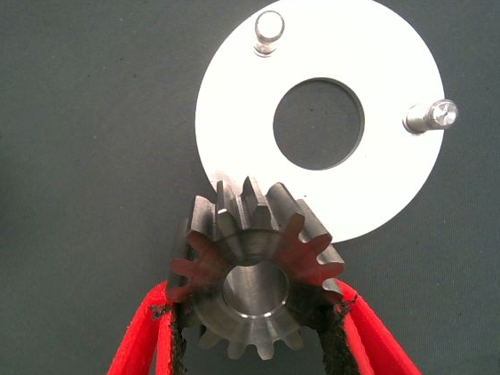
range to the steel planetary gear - 7.8 cm
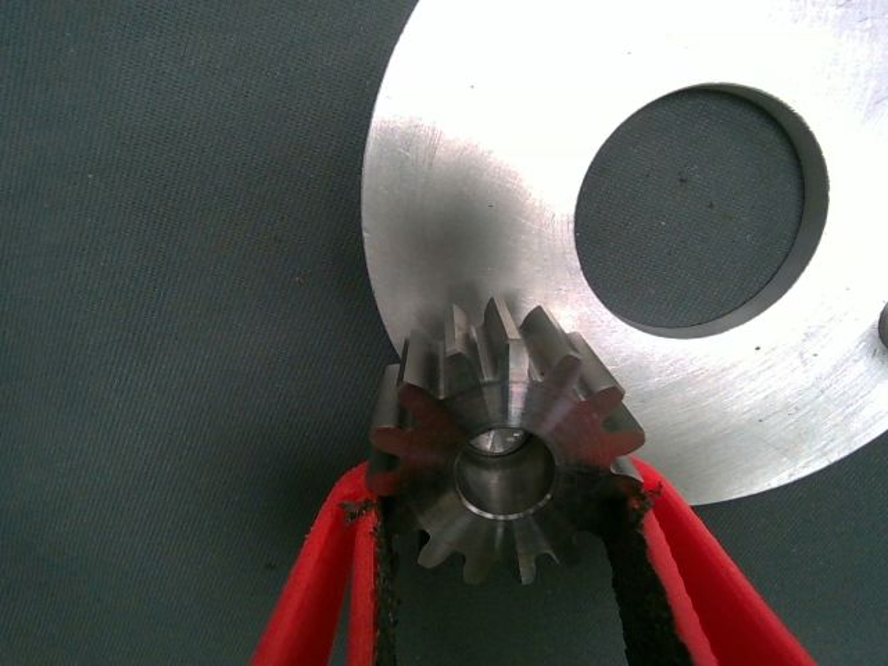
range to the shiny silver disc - 10.2 cm
